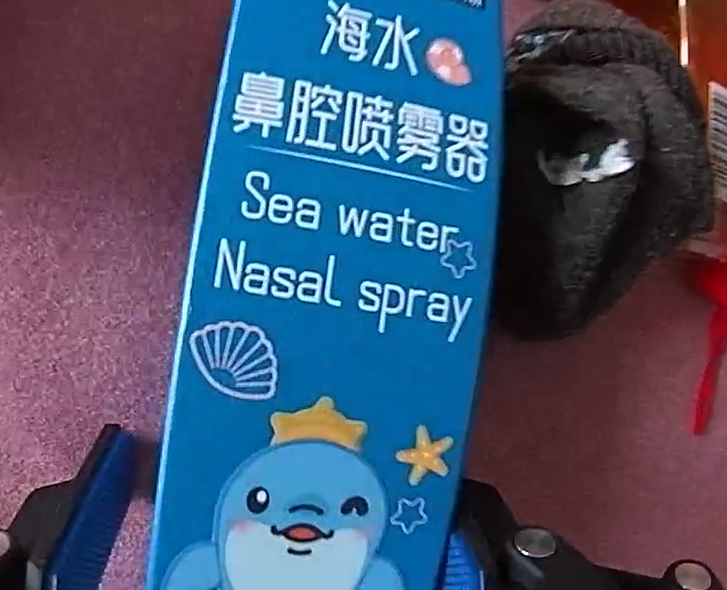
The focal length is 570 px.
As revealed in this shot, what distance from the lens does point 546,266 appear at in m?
0.100

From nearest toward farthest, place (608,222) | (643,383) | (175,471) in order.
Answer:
(175,471), (608,222), (643,383)

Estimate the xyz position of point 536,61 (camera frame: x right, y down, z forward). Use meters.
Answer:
(0.040, -0.051, 0.116)

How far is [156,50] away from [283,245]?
0.235ft

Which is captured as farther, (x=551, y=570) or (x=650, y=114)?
(x=650, y=114)

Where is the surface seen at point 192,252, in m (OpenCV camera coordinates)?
(-0.023, -0.006, 0.073)

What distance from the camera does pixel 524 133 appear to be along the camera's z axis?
105 mm

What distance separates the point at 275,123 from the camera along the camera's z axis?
7.6 cm

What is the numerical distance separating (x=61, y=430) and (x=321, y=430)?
0.064m

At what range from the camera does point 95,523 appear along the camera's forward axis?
0.276 ft

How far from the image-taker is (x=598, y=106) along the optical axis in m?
0.093

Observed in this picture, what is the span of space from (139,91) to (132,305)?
0.157 ft

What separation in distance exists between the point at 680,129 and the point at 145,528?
0.462ft

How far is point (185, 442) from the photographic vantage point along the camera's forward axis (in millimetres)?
72

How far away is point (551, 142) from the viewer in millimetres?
102

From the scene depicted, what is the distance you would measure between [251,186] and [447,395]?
0.135 feet

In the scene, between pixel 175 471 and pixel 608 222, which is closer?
pixel 175 471

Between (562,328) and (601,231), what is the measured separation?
0.074 ft

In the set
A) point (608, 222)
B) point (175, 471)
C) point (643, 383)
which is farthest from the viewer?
point (643, 383)

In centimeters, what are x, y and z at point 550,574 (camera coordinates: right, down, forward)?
(2.9, 4.1, 7.4)

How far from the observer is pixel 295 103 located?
7.7 cm

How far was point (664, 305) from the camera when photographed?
0.155 metres

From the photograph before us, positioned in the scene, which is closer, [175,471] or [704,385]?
[175,471]
